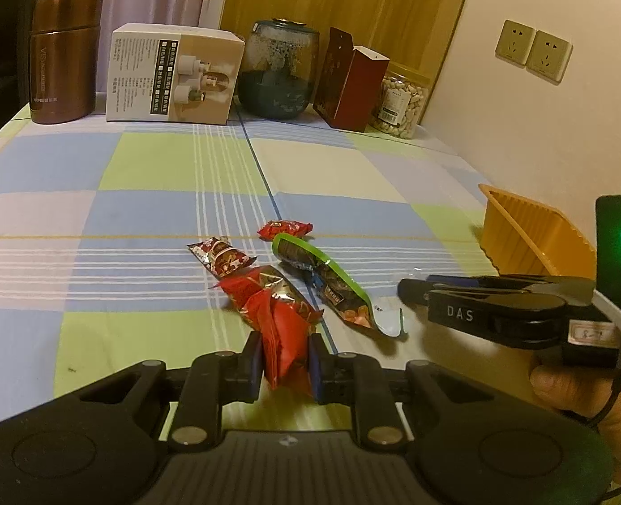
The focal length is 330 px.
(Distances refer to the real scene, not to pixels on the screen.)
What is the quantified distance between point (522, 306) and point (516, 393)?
0.12 meters

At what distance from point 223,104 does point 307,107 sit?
0.22m

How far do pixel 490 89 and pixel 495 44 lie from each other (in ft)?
0.34

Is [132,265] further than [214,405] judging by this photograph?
Yes

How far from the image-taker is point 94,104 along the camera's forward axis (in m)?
0.39

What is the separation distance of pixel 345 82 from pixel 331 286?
400 millimetres

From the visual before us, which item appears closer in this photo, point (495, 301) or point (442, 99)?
point (495, 301)

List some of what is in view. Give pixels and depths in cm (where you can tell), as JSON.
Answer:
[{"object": "red snack packet", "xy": [282, 328], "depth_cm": 14.1}, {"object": "brown-red packet", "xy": [220, 257], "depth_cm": 23.2}, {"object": "red-gold packet", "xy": [270, 288]}, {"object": "green-edged packet", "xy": [327, 283], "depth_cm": 23.0}, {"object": "small red candy", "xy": [285, 229]}]

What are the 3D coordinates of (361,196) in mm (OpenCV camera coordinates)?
(60, -66, 384)

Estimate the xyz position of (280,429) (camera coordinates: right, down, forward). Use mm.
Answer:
(-15, 94, 161)

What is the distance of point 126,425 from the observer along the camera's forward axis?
2.20 inches

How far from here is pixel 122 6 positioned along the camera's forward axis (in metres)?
0.88

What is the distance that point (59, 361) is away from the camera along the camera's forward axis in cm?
14.4

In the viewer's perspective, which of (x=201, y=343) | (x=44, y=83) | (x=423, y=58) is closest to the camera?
(x=201, y=343)

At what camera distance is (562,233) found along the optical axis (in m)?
0.39

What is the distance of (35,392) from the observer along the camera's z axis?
0.405 ft

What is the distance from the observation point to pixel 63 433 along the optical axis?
0.154 ft

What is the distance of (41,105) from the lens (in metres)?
0.32
